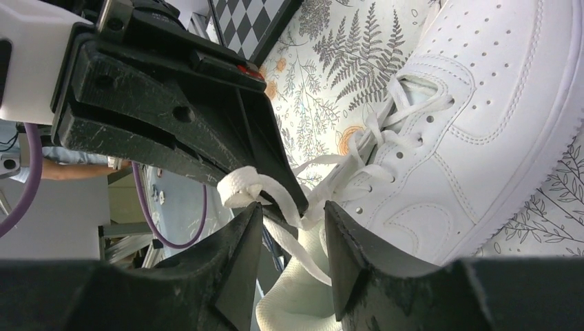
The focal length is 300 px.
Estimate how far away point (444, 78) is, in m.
0.162
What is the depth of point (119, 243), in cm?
251.3
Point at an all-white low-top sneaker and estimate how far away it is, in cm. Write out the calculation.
Location: (451, 158)
Endpoints: (389, 83), (501, 225)
Apparent size = sqrt((501 - 389)**2 + (225 - 83)**2) = 181 px
Physical size ~ 10.8 cm
Distance = focal length * physical size / apparent size = 300 * 10.8 / 181 = 17.9 cm
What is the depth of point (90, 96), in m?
0.122
